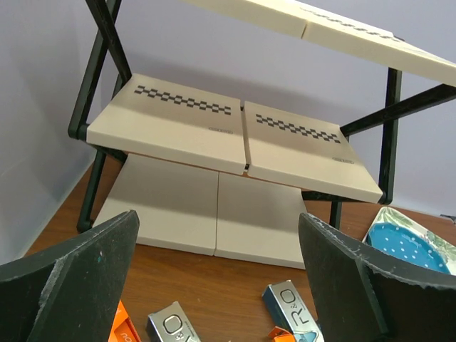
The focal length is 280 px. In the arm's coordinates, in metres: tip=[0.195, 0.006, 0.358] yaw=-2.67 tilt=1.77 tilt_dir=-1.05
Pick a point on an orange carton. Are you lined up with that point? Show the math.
Orange carton: pixel (122, 331)
Spot straight below the gripper: (182, 322)
Offset right in the picture ≈ -0.062 m
Offset up in the picture ≈ 0.074 m (as if seen from straight overhead; perspective puts the point's pixel below the landing spot)
Picture right, in the arm's axes = (cos(yaw), sin(yaw)) = (cos(-2.67), sin(-2.67)) = (-0.891, -0.454)
Picture up, in the arm's axes = (-sin(yaw), cos(yaw)) = (0.454, -0.891)
Move = offset right · picture right + offset up · picture up = -0.062 · (-0.891, -0.454) + 0.074 · (0.454, -0.891) = (0.089, -0.038) m
Target = tip + move = (0.195, 0.006) + (0.089, -0.038) = (0.284, -0.032) m
Distance to move = √(0.089² + (-0.038)²) = 0.097 m
Lined up (within 0.02 m)? 0.097 ≥ 0.02, so no
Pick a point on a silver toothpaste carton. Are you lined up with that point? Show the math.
Silver toothpaste carton: pixel (287, 309)
Spot straight below the gripper: (182, 322)
Offset right in the picture ≈ 0.186 m
Offset up in the picture ≈ 0.130 m
Picture right, in the arm's axes = (cos(yaw), sin(yaw)) = (cos(-2.67), sin(-2.67)) = (-0.891, -0.454)
Picture up, in the arm's axes = (-sin(yaw), cos(yaw)) = (0.454, -0.891)
Move = offset right · picture right + offset up · picture up = 0.186 · (-0.891, -0.454) + 0.130 · (0.454, -0.891) = (-0.107, -0.200) m
Target = tip + move = (0.195, 0.006) + (-0.107, -0.200) = (0.088, -0.194) m
Distance to move = √((-0.107)² + (-0.200)²) = 0.227 m
Lined up (within 0.02 m)? 0.227 ≥ 0.02, so no
